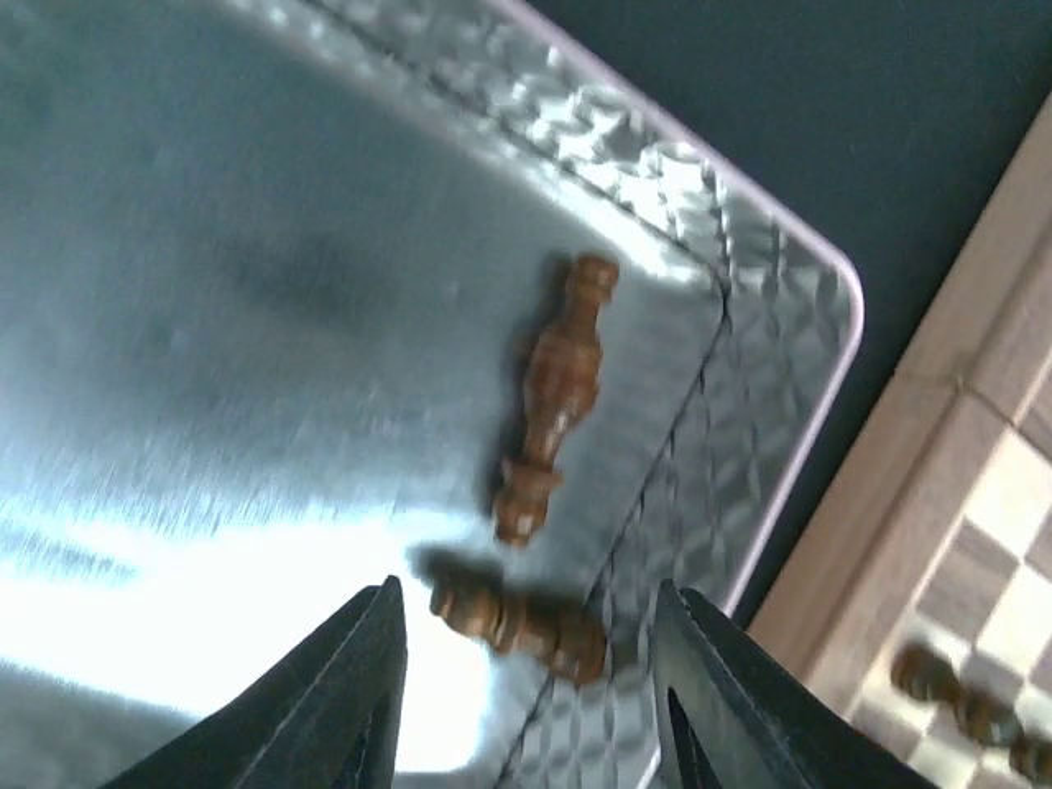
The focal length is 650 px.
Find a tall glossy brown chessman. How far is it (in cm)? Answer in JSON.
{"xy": [561, 390], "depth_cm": 14.1}
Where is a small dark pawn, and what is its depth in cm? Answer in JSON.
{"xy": [922, 673], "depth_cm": 17.4}
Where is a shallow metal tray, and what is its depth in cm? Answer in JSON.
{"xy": [290, 221], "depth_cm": 13.2}
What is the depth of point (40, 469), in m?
0.124
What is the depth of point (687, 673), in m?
0.076
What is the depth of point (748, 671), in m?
0.065
